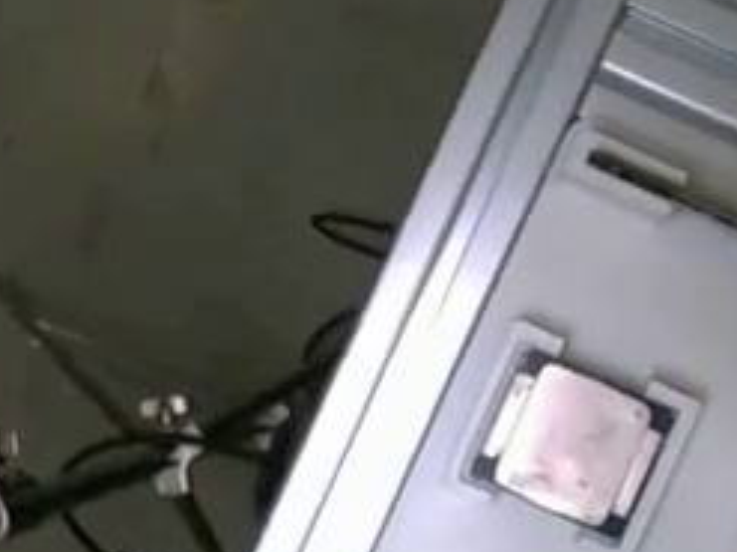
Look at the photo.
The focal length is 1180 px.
the square processor chip at (571, 443) est. width - 50 mm
